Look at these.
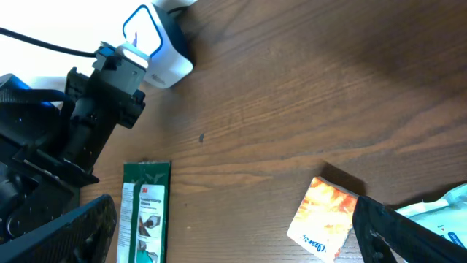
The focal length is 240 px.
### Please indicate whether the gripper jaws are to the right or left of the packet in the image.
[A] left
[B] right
B

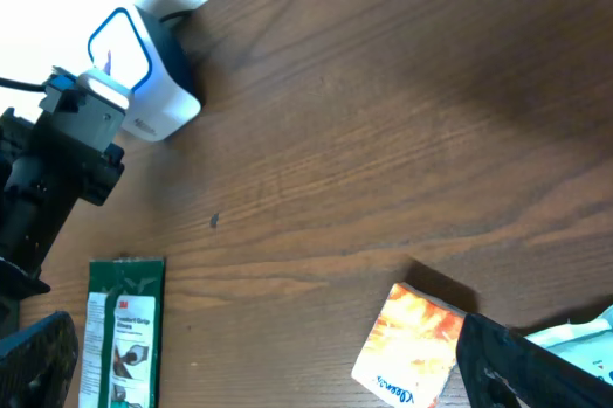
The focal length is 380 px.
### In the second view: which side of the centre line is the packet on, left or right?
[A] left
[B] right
A

